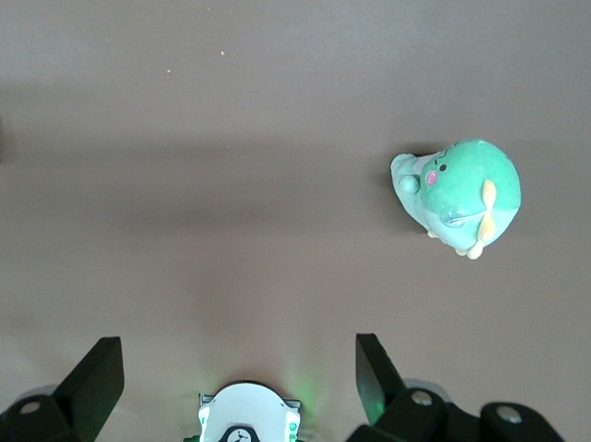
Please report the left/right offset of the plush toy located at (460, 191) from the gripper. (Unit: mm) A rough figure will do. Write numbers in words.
Right two hundred eighteen millimetres.
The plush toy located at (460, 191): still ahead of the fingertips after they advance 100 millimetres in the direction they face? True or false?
True.
